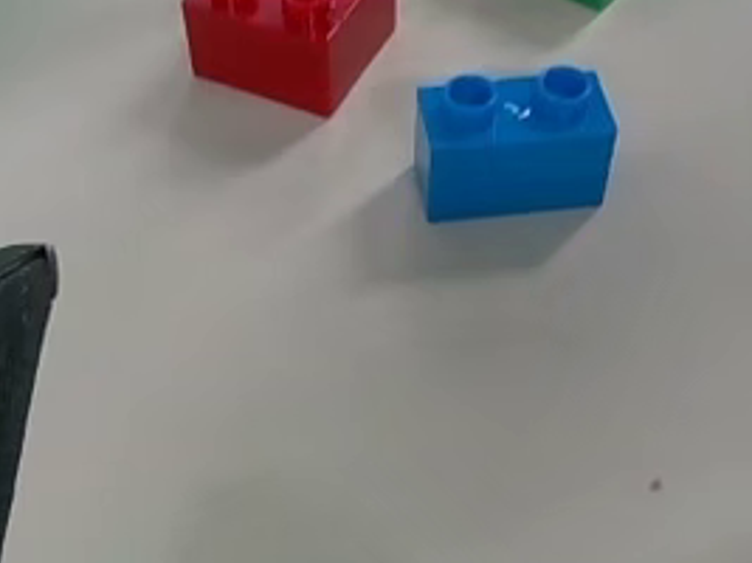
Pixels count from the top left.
**Question:** For this image, determine the depth of the small blue block at pixel (x=522, y=144). Roughly is fine.
**Answer:** Approx. 188 millimetres

**Question:** Judging by the image, how wide do you think the small blue block at pixel (x=522, y=144) is? Roughly is fine.
**Answer:** Approx. 23 millimetres

**Question:** So how long's the small blue block at pixel (x=522, y=144)? Roughly is fine.
**Answer:** Approx. 34 millimetres

